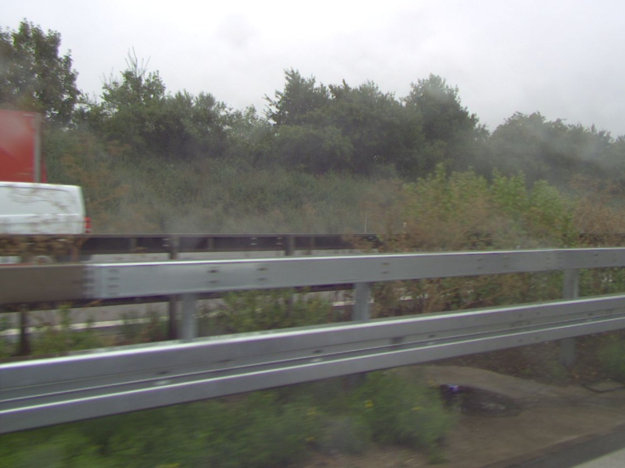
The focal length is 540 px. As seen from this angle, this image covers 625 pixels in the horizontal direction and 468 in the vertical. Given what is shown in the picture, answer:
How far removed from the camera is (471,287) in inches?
263

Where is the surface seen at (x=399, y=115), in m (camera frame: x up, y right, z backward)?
(8.10, 6.13, -38.57)

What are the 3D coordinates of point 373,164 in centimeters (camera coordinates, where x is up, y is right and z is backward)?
(483, 432, -3900)

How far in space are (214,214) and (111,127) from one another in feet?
41.3

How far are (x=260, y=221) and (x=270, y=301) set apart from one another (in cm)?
2403

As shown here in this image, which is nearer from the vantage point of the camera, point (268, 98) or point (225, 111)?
point (225, 111)

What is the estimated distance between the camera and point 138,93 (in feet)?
110

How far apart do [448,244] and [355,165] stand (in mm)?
34218

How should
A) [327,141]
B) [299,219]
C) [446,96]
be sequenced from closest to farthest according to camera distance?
1. [299,219]
2. [327,141]
3. [446,96]

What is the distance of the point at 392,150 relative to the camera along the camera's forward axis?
41313 millimetres

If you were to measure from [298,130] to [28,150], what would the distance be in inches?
885

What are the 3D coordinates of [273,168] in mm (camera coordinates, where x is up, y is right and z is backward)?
(4023, -2525, -33944)

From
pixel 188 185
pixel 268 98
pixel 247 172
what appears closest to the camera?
pixel 188 185

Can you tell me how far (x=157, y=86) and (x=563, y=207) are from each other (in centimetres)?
3102

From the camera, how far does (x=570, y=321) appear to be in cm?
484

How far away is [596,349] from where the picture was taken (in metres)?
5.57

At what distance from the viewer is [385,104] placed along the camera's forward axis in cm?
3765

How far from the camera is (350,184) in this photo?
3463cm

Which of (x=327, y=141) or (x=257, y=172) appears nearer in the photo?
(x=257, y=172)

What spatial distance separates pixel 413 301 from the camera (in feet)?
21.3

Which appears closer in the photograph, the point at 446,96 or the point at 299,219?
the point at 299,219

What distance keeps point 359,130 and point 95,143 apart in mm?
25841

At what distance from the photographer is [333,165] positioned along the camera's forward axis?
37.8 metres
